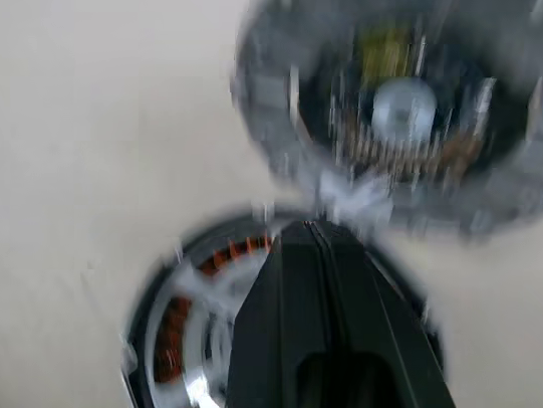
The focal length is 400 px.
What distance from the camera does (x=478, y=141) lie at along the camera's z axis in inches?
4.05

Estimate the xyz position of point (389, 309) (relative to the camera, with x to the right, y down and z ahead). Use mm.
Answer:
(19, 17, 65)

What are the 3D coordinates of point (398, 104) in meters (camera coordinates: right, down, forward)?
(0.034, -0.026, 0.105)

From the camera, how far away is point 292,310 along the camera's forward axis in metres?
0.06

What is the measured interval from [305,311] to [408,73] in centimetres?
6.7

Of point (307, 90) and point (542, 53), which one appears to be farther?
point (307, 90)

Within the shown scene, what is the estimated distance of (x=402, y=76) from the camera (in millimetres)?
100

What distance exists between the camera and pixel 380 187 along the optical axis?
0.12m

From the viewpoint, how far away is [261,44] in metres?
0.10

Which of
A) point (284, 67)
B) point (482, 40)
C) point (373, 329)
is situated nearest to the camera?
point (373, 329)

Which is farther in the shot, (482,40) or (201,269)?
(201,269)

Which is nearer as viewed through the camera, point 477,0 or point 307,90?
point 477,0

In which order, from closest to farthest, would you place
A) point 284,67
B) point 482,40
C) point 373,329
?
1. point 373,329
2. point 482,40
3. point 284,67

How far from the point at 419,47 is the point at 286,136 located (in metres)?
0.04

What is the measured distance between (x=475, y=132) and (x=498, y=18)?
1.18 inches

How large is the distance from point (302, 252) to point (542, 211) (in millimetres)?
74

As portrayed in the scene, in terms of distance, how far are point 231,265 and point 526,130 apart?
0.09 metres

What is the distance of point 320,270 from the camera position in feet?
0.24

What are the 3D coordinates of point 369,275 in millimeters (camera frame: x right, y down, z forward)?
(17, 12, 70)

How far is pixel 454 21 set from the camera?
8.4 cm

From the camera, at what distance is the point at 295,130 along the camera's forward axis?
0.12 metres

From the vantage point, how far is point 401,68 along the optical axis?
0.323 ft
